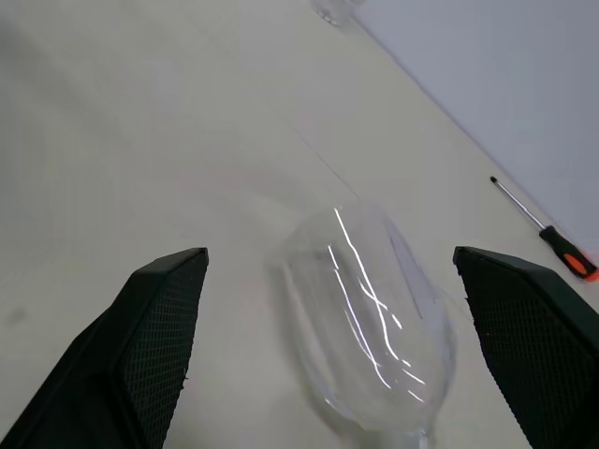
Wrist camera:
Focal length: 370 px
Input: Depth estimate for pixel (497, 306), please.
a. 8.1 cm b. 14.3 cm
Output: a
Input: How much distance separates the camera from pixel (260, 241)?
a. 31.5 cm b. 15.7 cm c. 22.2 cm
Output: c
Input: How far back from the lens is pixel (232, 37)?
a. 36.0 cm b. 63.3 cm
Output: a
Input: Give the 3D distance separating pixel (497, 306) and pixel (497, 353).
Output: 1.0 cm.
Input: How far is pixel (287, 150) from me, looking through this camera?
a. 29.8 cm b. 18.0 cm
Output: a
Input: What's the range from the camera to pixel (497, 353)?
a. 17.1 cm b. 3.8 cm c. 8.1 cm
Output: c
